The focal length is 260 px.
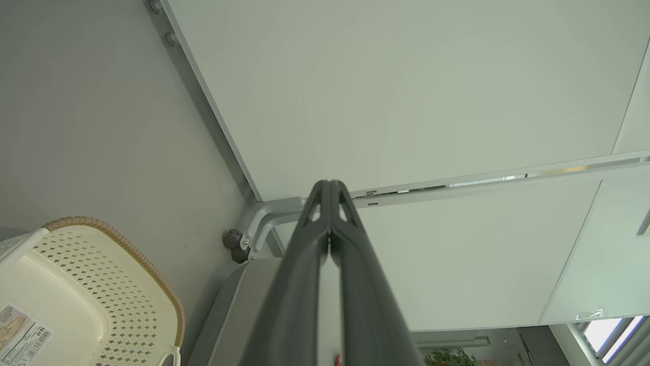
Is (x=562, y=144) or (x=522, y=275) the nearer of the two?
(x=562, y=144)

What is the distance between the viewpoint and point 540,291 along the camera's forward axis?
45.07 inches

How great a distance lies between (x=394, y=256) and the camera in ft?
3.533

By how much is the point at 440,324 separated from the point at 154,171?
4.884ft

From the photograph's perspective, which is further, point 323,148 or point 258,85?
point 323,148

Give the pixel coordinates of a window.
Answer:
(614, 330)

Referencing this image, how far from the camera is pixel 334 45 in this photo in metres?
0.625

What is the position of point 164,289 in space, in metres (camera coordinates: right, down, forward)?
(-0.270, 0.179, 0.427)

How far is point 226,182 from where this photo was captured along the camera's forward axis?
2.884 feet

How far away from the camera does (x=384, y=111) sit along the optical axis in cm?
71.7

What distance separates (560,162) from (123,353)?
3.825 ft

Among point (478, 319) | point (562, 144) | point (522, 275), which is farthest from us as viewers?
point (478, 319)

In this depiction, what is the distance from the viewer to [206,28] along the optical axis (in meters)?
0.620

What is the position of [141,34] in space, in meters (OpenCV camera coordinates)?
(-0.454, -0.368, 0.600)

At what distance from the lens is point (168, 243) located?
61.4 centimetres

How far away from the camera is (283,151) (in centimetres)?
82.2

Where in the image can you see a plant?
(450, 359)

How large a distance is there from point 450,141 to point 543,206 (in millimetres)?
436

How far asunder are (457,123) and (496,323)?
3.765ft
